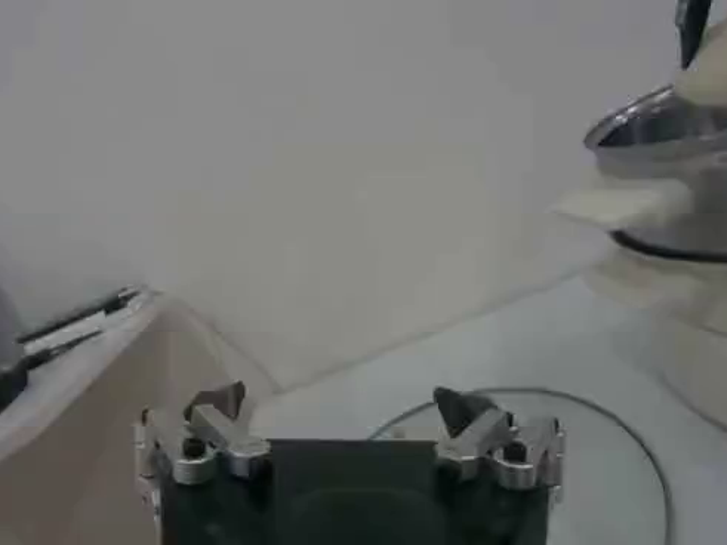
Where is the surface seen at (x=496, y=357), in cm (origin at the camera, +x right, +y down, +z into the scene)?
(15.4, 10.0, 58.8)

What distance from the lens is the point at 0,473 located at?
768mm

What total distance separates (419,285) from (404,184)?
14.3 cm

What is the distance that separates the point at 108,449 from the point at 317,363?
38.0 centimetres

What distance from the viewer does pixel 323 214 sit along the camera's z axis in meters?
0.67

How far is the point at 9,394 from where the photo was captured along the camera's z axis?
46.3cm

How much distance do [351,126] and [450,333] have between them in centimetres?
31.0

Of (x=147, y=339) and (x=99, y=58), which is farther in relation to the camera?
(x=147, y=339)

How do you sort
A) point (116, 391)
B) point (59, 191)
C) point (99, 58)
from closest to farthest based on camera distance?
point (99, 58)
point (59, 191)
point (116, 391)

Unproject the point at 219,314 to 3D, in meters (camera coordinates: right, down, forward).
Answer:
(-0.213, 0.062, 0.707)

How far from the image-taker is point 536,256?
0.69 m

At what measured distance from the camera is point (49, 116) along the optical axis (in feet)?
2.03

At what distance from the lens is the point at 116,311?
621 millimetres

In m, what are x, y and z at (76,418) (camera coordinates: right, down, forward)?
(-0.461, 0.234, 0.740)

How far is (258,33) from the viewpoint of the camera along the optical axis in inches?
23.58

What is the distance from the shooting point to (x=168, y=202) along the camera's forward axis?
65.7 centimetres

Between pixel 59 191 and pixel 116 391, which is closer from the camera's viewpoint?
pixel 59 191

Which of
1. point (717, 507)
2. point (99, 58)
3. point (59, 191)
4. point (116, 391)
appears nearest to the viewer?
point (717, 507)

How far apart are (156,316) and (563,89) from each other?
23.70 inches

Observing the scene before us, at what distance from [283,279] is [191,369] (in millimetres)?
206

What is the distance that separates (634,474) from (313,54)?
547mm

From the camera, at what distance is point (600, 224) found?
1.019ft
